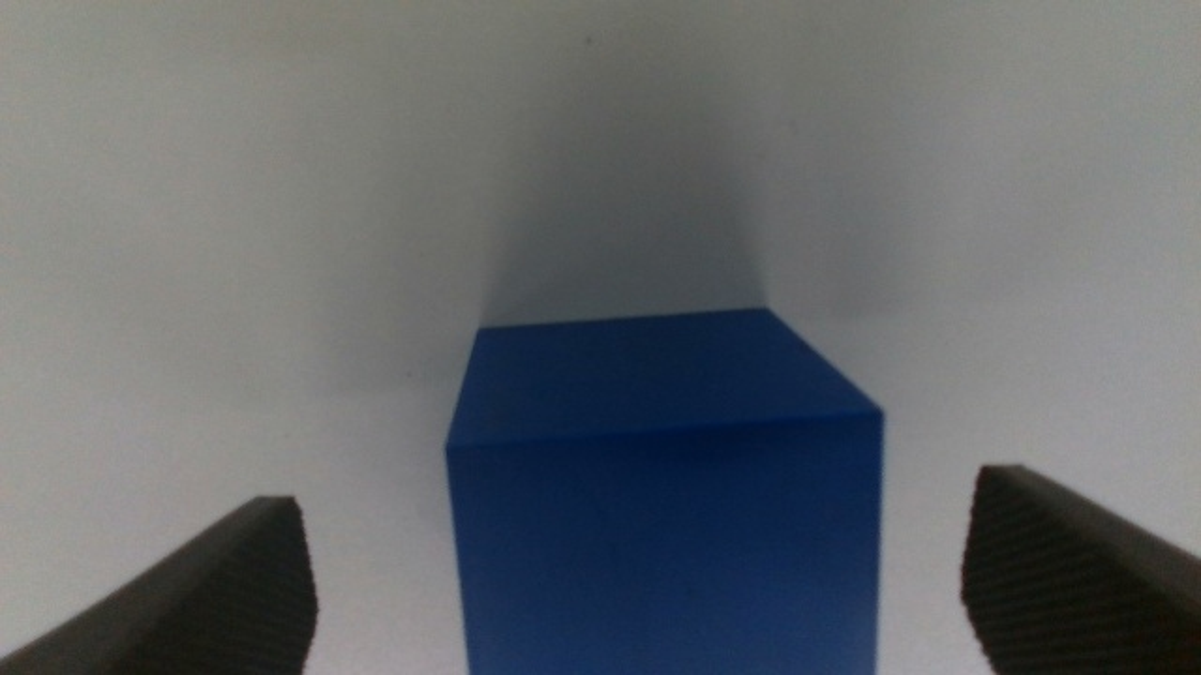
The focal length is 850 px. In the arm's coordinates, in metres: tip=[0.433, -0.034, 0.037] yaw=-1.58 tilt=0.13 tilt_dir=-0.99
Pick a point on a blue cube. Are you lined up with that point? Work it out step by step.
Blue cube: at (661, 492)
Going straight down, the gripper lands at: (628, 559)
Error right in the picture ~ 0.004 m
Error up in the picture ~ 0.013 m
Picture right, in the arm's axes = (cos(yaw), sin(yaw)) = (cos(-1.58), sin(-1.58)) = (-0.009, -1.000)
Picture up, in the arm's axes = (-sin(yaw), cos(yaw)) = (1.000, -0.009)
Move = error right * picture right + error up * picture up = 0.004 * (-0.009, -1.000) + 0.013 * (1.000, -0.009) = (0.013, -0.004) m
New position = tip + move = (0.433, -0.034) + (0.013, -0.004) = (0.446, -0.038) m
Length of the move = sqrt(0.013**2 + (-0.004)**2) = 0.014 m
Lined up (within 0.02 m)? 0.014 < 0.02, so yes
